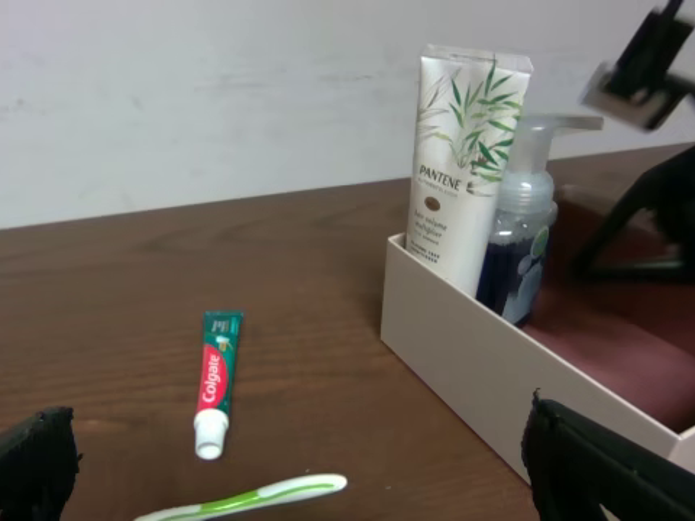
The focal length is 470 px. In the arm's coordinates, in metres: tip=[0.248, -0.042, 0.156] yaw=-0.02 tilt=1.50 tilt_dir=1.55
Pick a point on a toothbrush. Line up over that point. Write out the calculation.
Toothbrush: at (307, 486)
Where the gripper would land: below the picture
Error right in the picture: about 0.008 m
Error up in the picture: about 0.095 m
Picture right, in the arm's axes = (cos(yaw), sin(yaw)) = (cos(-0.02), sin(-0.02)) = (1.000, -0.020)
Picture up, in the arm's axes = (-sin(yaw), cos(yaw)) = (0.020, 1.000)
Move = error right * picture right + error up * picture up = 0.008 * (1.000, -0.020) + 0.095 * (0.020, 1.000) = (0.010, 0.095) m
New position = tip + move = (0.248, -0.042) + (0.010, 0.095) = (0.258, 0.053) m
Distance to move = sqrt(0.010^2 + 0.095^2) = 0.096 m
Lined up already (within 0.02 m)? 0.096 >= 0.02, so no
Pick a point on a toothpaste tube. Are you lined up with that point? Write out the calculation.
Toothpaste tube: at (220, 320)
Where the gripper would land: below the picture
Error right in the picture: about -0.059 m
Error up in the picture: about 0.243 m
Picture right, in the arm's axes = (cos(yaw), sin(yaw)) = (cos(-0.02), sin(-0.02)) = (1.000, -0.020)
Picture up, in the arm's axes = (-sin(yaw), cos(yaw)) = (0.020, 1.000)
Move = error right * picture right + error up * picture up = -0.059 * (1.000, -0.020) + 0.243 * (0.020, 1.000) = (-0.054, 0.244) m
New position = tip + move = (0.248, -0.042) + (-0.054, 0.244) = (0.194, 0.202) m
Distance to move = sqrt((-0.054)^2 + 0.244^2) = 0.250 m
Lined up (within 0.02 m)? 0.250 >= 0.02, so no
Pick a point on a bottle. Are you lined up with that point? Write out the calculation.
Bottle: at (526, 207)
Where the gripper would land: below the picture
Error right in the picture: about 0.153 m
Error up in the picture: about 0.213 m
Picture right, in the arm's axes = (cos(yaw), sin(yaw)) = (cos(-0.02), sin(-0.02)) = (1.000, -0.020)
Picture up, in the arm's axes = (-sin(yaw), cos(yaw)) = (0.020, 1.000)
Move = error right * picture right + error up * picture up = 0.153 * (1.000, -0.020) + 0.213 * (0.020, 1.000) = (0.157, 0.210) m
New position = tip + move = (0.248, -0.042) + (0.157, 0.210) = (0.405, 0.168) m
Distance to move = sqrt(0.157^2 + 0.210^2) = 0.262 m
Lined up (within 0.02 m)? 0.262 >= 0.02, so no
